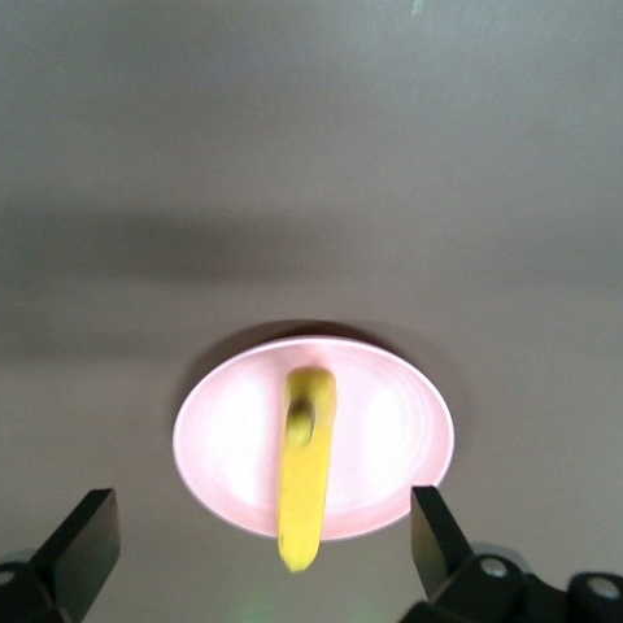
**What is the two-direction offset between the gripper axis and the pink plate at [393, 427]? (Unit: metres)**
Right: 0.082 metres, down: 0.045 metres

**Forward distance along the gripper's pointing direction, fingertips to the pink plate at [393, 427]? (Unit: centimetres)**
About 19.4 centimetres

